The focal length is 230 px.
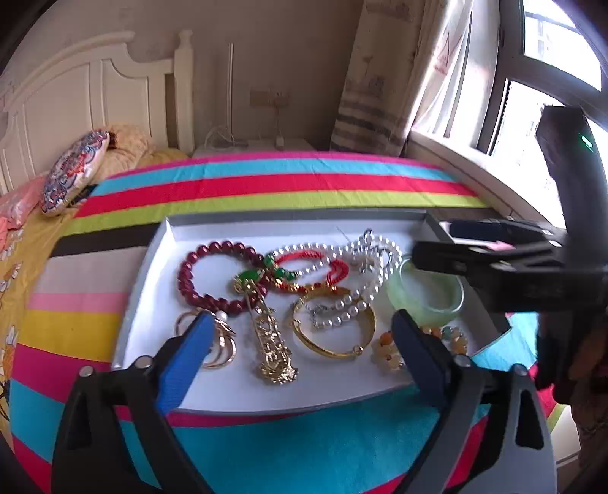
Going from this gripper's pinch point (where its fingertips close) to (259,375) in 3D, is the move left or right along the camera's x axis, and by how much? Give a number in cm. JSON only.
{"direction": "left", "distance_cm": 2.7}

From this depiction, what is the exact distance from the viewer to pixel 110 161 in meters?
0.574

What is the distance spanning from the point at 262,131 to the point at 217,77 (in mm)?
343

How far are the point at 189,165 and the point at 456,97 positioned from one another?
85.9 cm

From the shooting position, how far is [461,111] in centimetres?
60.2

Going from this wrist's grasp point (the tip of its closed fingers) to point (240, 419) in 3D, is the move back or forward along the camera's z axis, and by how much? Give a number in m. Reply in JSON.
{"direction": "back", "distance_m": 0.020}

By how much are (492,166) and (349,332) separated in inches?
27.40

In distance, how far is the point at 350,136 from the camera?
0.792m

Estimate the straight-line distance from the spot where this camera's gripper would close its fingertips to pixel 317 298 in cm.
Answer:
5.2

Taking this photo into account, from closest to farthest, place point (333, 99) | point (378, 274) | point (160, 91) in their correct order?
point (378, 274)
point (160, 91)
point (333, 99)

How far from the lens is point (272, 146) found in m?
0.911

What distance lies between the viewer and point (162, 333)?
0.142 m

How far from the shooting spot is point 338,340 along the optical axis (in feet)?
0.515

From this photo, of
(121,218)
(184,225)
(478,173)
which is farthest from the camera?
(478,173)

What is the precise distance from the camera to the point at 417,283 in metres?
0.203

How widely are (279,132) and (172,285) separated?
3.350 feet

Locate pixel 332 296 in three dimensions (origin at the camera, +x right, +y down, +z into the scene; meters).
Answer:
(0.024, 0.037, 0.182)

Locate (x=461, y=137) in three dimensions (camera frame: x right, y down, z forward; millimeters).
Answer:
(623, -443, 683)

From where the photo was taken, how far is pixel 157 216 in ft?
0.826

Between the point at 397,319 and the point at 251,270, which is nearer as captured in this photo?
the point at 397,319

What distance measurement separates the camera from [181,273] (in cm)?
17.6

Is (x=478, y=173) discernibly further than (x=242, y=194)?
Yes

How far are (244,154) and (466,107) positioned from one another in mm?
826

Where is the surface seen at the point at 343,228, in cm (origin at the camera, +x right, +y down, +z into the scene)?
(4.3, -2.3, 24.2)

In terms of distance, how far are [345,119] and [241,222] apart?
76.6 cm

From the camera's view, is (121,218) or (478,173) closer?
(121,218)

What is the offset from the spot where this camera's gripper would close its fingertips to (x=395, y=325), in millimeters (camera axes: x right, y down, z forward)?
(44, 0, -31)
